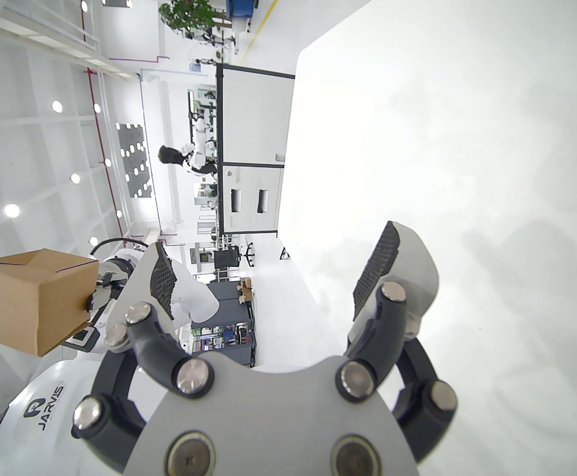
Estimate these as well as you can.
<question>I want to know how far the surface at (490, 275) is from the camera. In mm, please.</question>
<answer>Roughly 181 millimetres.</answer>
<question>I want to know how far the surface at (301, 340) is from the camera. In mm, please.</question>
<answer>Roughly 2486 millimetres.</answer>
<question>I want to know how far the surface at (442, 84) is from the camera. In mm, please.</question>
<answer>Roughly 214 millimetres.</answer>
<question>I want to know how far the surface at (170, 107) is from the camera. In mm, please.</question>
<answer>Roughly 5840 millimetres.</answer>
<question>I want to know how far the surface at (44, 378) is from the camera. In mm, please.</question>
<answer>Roughly 398 millimetres.</answer>
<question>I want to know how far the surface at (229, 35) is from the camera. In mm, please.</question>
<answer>Roughly 4704 millimetres.</answer>
